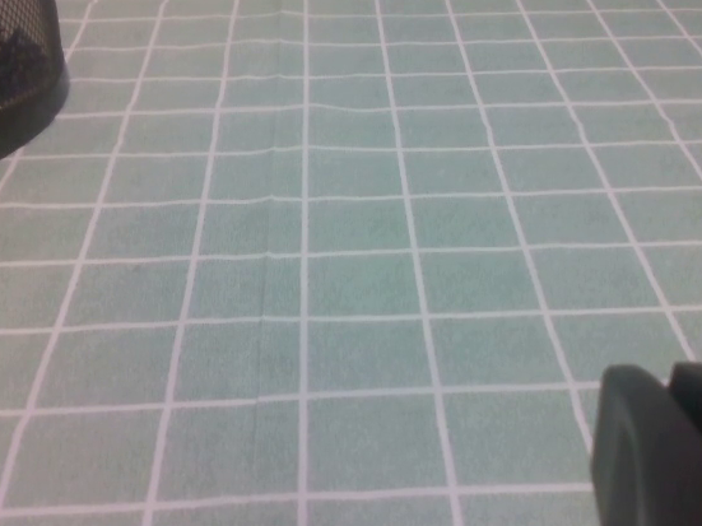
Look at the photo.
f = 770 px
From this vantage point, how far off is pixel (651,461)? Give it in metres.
Around 0.087 m.
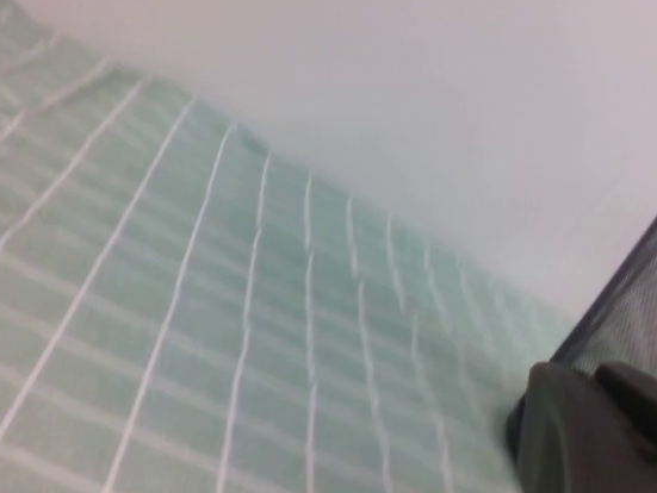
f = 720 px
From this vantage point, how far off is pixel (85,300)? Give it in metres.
Around 0.380 m.
